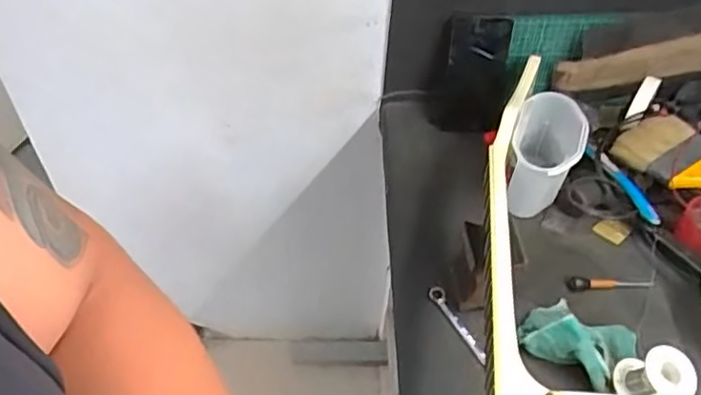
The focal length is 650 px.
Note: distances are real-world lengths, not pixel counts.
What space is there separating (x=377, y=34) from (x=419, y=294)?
36.7 cm

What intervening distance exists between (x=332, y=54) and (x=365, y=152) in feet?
2.001

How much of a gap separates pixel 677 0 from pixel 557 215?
1.220 ft

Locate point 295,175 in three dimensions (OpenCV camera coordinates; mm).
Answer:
(-102, -41, 1179)

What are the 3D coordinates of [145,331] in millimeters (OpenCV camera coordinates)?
(-109, 71, 334)

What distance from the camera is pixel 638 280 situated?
786 millimetres

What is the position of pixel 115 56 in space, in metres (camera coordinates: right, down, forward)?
(-0.380, -0.228, 1.023)

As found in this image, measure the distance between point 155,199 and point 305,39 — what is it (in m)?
0.493

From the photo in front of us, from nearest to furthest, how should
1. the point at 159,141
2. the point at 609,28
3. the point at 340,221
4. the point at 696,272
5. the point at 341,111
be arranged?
1. the point at 696,272
2. the point at 609,28
3. the point at 341,111
4. the point at 159,141
5. the point at 340,221

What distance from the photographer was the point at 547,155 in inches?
35.67

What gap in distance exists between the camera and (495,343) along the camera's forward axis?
55.0 centimetres

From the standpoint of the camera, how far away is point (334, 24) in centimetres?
93.4

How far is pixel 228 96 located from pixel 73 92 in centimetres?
26.8

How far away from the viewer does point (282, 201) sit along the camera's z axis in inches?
48.61

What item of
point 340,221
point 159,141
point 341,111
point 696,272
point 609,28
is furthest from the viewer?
point 340,221

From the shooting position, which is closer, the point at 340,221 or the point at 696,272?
the point at 696,272

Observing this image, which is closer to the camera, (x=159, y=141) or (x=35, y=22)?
(x=35, y=22)

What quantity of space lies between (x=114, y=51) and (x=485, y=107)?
586 mm

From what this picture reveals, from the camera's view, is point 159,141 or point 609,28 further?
point 159,141

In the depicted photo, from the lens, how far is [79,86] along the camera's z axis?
3.518 feet

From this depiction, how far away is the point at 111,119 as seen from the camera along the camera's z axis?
3.709ft

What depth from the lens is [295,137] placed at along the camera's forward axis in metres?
1.114

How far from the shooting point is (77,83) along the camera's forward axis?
1066 mm
